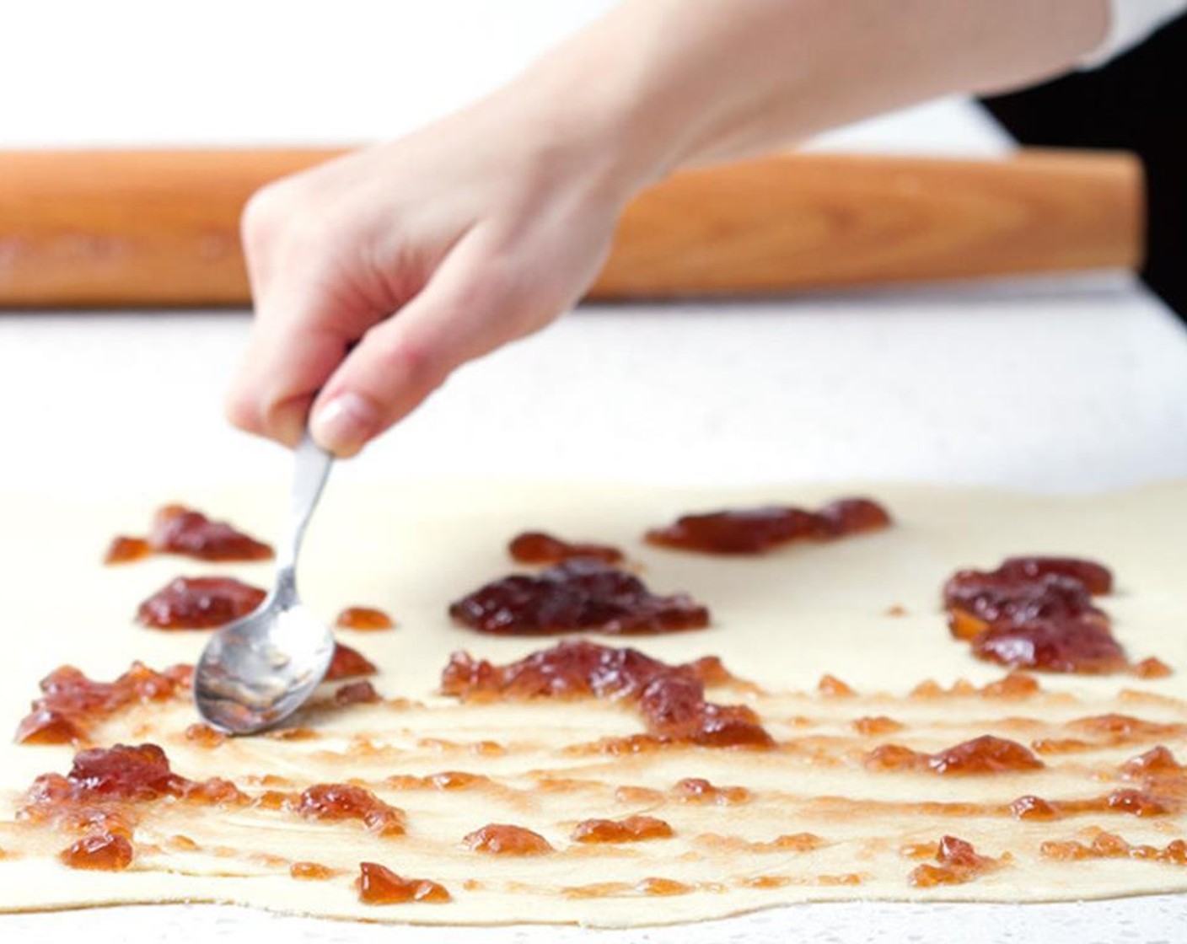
the dollop of jam near 617,682 maximum length: 0.080 metres.
distance from the dollop of jam near 617,682 to the metal spoon near 272,632: 0.086 metres.
